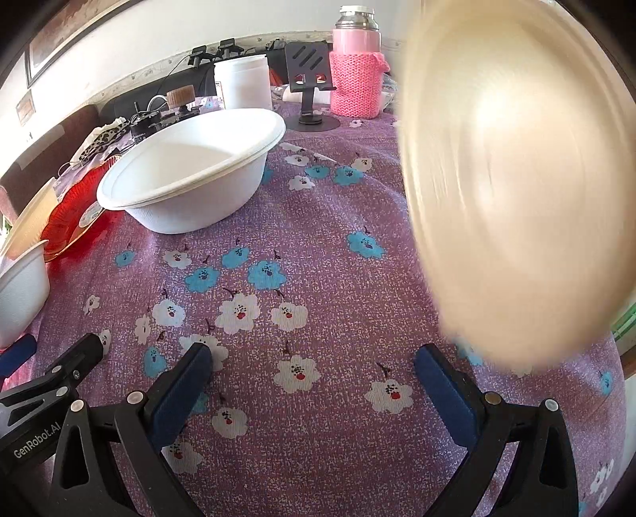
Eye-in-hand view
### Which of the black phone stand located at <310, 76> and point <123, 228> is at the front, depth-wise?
point <123, 228>

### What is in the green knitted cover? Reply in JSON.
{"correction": "the knitted cover is pink, not green", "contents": "a pink flask with a metallic top"}

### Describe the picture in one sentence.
A black robotic gripper is over a table with a purple floral cloth, which holds a white bowl, a red dish, a pink flask and other items, while a blurred pale round object fills the right side.

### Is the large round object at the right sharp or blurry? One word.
Blurry

